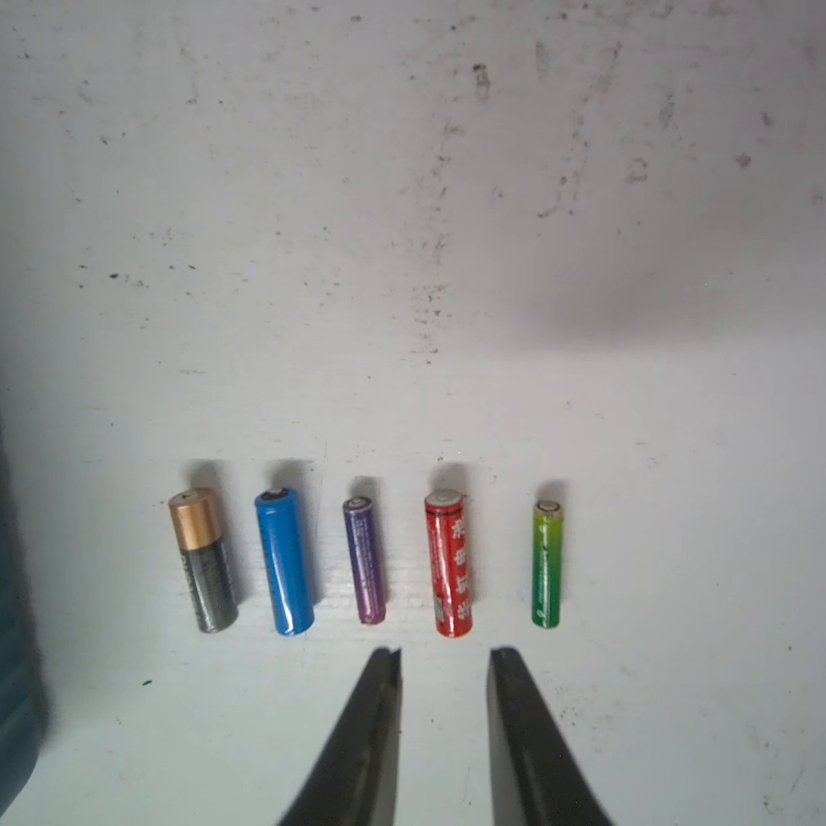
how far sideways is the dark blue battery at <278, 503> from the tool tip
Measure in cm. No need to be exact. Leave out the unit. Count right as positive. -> -5
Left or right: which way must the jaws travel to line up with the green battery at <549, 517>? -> right
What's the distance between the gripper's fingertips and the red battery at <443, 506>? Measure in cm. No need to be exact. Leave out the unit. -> 6
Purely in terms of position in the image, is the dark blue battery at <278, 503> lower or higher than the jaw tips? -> higher
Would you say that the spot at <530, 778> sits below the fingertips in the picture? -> yes
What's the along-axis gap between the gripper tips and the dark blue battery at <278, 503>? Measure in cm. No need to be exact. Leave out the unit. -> 6
